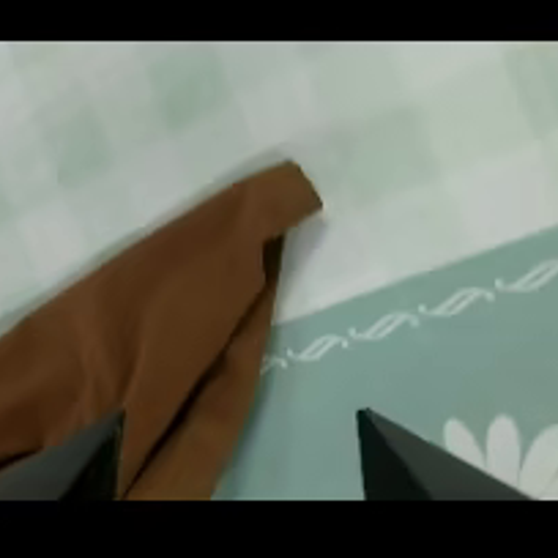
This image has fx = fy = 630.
closer to viewer pixel (160, 304) vs pixel (526, 359): pixel (526, 359)
sensor-to-pixel (460, 192) distance: 29.4 centimeters
range to pixel (222, 321): 32.9 centimeters
pixel (343, 294) camera depth: 31.9 centimeters
pixel (222, 321) distance from pixel (343, 294): 6.4 centimeters
